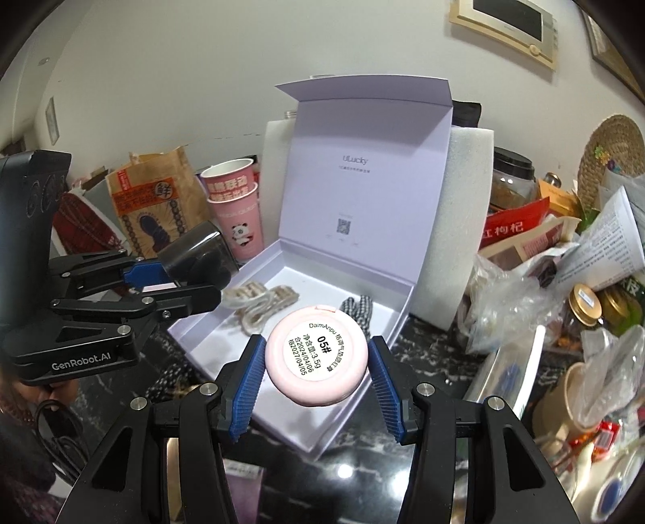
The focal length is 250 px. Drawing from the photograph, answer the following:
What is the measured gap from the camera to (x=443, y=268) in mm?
264

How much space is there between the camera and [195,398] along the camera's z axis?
0.228 feet

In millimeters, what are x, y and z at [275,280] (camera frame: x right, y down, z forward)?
(-68, 9, 399)

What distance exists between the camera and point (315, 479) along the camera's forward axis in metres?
0.180

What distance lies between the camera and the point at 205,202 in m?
0.443

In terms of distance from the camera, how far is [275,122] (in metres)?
0.344

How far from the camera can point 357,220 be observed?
1.014ft

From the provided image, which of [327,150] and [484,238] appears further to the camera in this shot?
[327,150]

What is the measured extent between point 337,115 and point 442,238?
0.210 metres

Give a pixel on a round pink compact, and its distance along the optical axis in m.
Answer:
[317,361], 0.105 m

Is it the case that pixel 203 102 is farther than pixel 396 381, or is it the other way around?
pixel 203 102

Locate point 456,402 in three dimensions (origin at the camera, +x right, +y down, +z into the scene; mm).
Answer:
(49, 45, 70)

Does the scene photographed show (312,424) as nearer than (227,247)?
No

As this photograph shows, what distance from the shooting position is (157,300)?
116mm

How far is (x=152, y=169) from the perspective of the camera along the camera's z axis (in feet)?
0.987

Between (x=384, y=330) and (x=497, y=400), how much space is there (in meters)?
0.250

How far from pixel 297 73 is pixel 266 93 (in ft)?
0.306

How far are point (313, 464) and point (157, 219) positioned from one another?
43.0 centimetres
